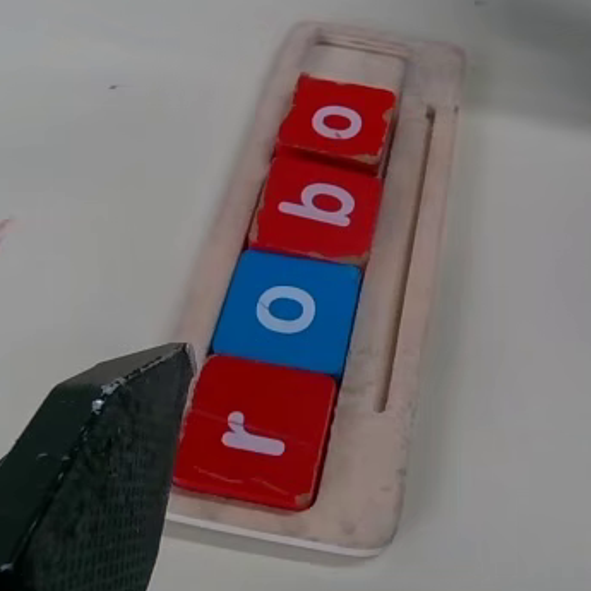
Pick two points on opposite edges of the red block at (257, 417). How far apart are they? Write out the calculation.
True span: about 3.1 cm
Edge pixels: (241, 499), (268, 365)
Span in the image = sqrt((268 - 241)^2 + (499 - 365)^2) = 137 px
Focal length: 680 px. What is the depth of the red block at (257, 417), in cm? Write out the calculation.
Depth = focal length * true span / span in the image = 680 * 3.1 / 137 = 15.4 cm
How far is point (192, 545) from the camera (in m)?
0.141
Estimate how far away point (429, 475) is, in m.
0.154
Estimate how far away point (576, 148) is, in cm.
21.2
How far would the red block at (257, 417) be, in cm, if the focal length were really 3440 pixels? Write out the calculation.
Depth = focal length * true span / span in the image = 3440 * 3.1 / 137 = 77.8 cm
